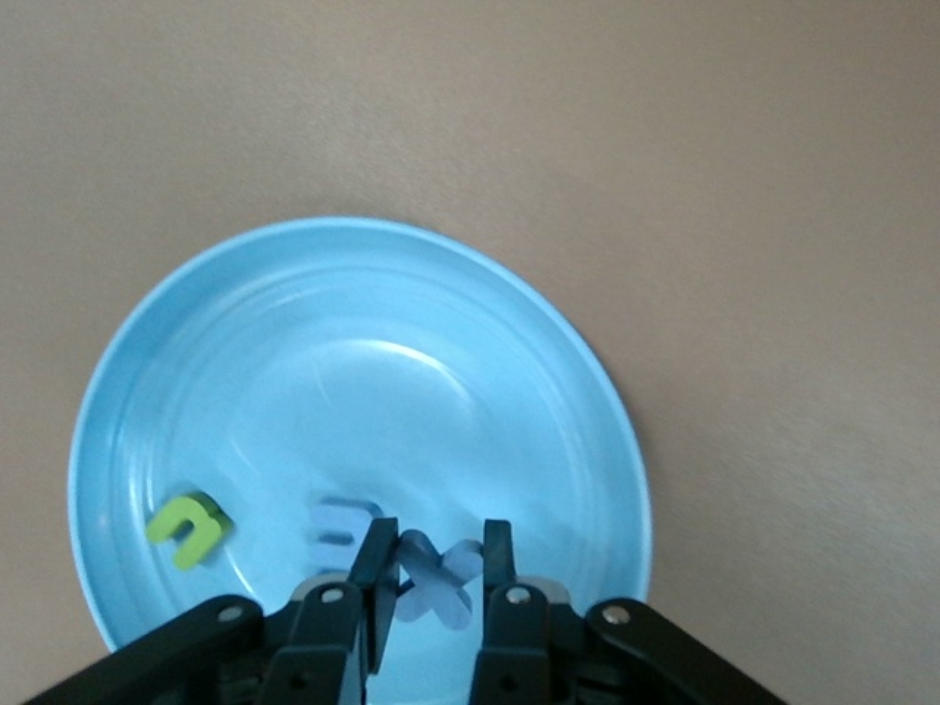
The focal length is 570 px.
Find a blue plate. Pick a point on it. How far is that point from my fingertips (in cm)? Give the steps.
Where the fingertips would meet: at (438, 574), depth: about 16.4 cm
Blue plate: at (350, 359), depth: about 20.1 cm
Ahead = object depth - fingertip depth = 20.1 - 16.4 = 3.7 cm
Right of the fingertips: about -3.4 cm
Down from the fingertips: about -6.2 cm
Straight-line distance = sqrt(ahead^2 + right^2 + down^2) = sqrt(3.7^2 + (-3.4)^2 + (-6.2)^2) = 8.0 cm
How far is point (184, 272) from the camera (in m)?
0.187
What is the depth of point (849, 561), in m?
0.189
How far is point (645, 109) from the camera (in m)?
0.187
